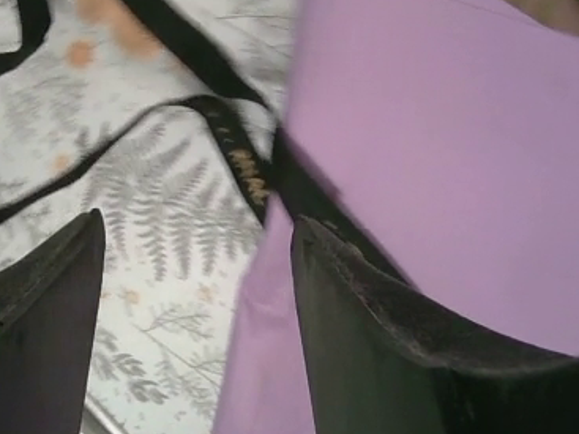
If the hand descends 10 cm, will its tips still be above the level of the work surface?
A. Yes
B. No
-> A
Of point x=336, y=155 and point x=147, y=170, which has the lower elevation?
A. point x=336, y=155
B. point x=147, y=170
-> B
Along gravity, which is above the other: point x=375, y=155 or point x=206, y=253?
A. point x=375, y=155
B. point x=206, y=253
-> A
